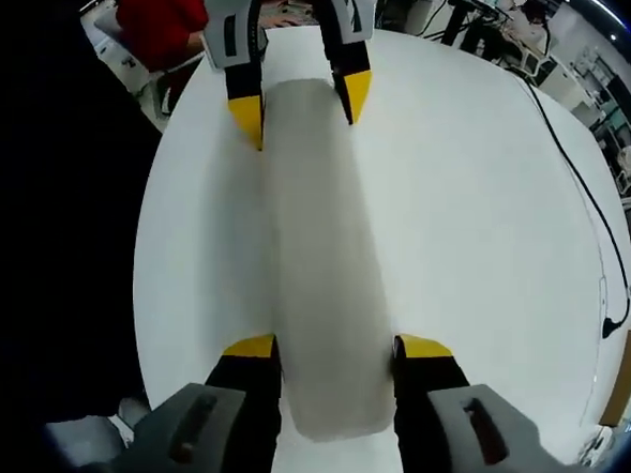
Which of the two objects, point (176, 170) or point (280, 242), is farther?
point (176, 170)

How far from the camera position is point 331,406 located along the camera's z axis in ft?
0.28

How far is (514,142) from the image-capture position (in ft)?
0.57

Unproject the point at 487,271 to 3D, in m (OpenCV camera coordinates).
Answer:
(0.128, 0.026, 0.133)

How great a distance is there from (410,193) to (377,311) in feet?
0.30

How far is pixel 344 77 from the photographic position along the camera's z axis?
0.12 meters

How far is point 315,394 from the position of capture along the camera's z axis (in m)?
0.09

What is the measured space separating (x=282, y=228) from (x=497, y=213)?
6.87 inches

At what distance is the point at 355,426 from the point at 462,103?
310 millimetres

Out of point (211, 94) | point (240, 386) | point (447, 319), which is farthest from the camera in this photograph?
point (211, 94)

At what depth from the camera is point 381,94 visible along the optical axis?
0.18 metres

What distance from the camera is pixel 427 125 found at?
0.17 m

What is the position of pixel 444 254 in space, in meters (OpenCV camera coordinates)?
(0.088, 0.012, 0.138)

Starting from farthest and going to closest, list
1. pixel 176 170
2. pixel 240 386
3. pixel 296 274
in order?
pixel 176 170 > pixel 296 274 > pixel 240 386

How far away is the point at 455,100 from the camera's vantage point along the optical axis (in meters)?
0.19

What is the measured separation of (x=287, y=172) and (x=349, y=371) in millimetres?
103

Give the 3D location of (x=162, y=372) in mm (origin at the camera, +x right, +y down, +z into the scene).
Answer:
(-113, 97, 113)

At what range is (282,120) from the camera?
12.8cm

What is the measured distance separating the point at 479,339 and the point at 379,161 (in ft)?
0.51

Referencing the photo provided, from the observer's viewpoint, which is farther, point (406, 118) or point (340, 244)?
point (406, 118)

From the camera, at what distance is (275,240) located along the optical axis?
0.11m

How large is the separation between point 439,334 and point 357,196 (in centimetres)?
10.4

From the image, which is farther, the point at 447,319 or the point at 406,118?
the point at 406,118
